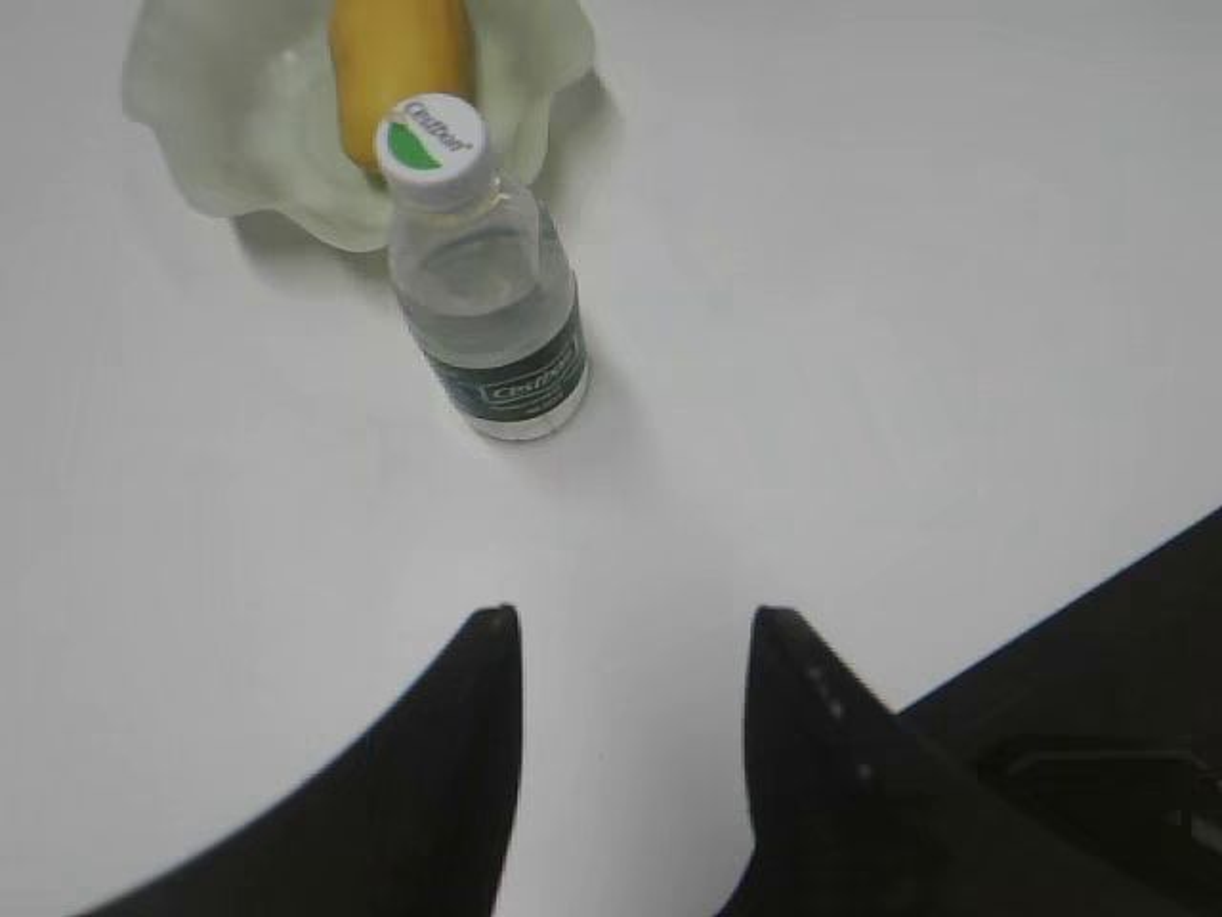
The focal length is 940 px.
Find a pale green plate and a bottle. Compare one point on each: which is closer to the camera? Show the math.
Pale green plate: at (231, 81), depth ≈ 46.8 cm
Bottle: at (482, 276), depth ≈ 29.6 cm
Comparison: 29.6 < 46.8
Closer to the camera: bottle
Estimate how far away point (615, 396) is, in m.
0.415
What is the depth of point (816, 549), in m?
0.384
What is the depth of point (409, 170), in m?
0.257
